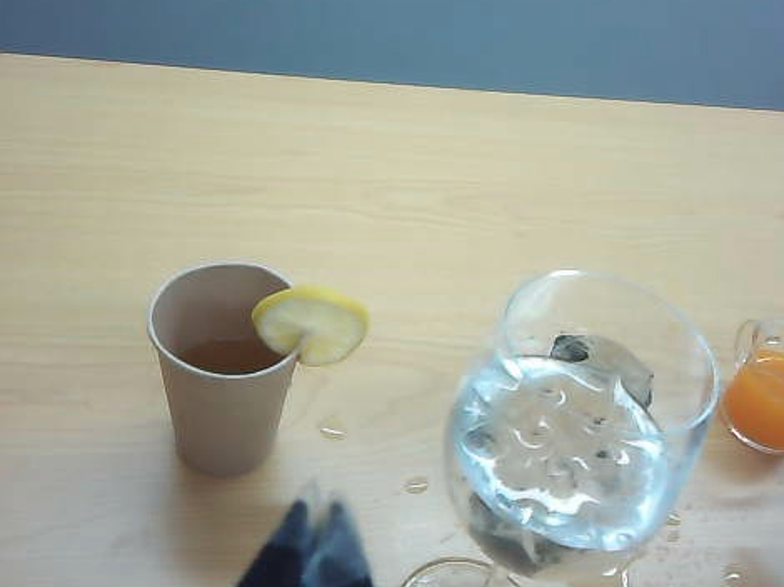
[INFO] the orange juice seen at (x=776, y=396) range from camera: 440 millimetres
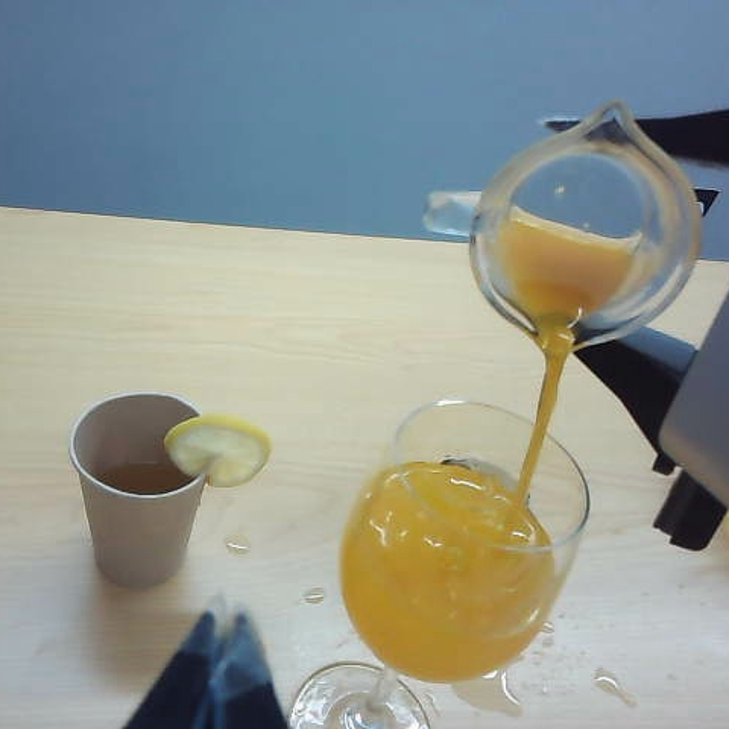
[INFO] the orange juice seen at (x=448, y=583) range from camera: 237 millimetres
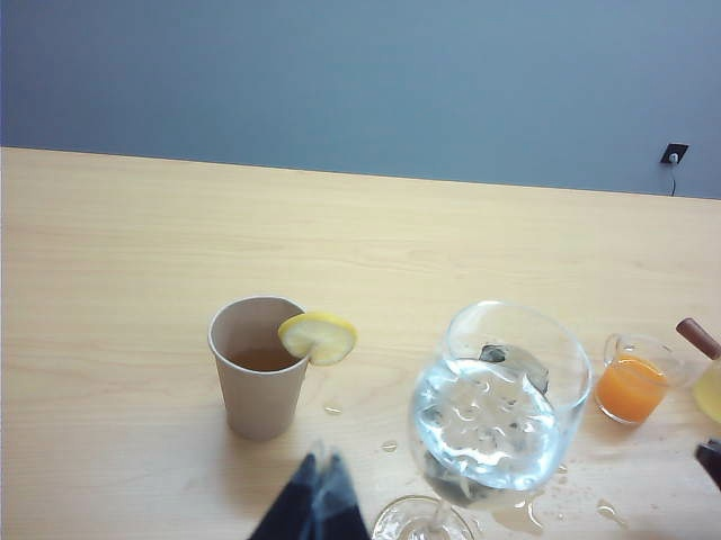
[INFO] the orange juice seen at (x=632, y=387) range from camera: 439 millimetres
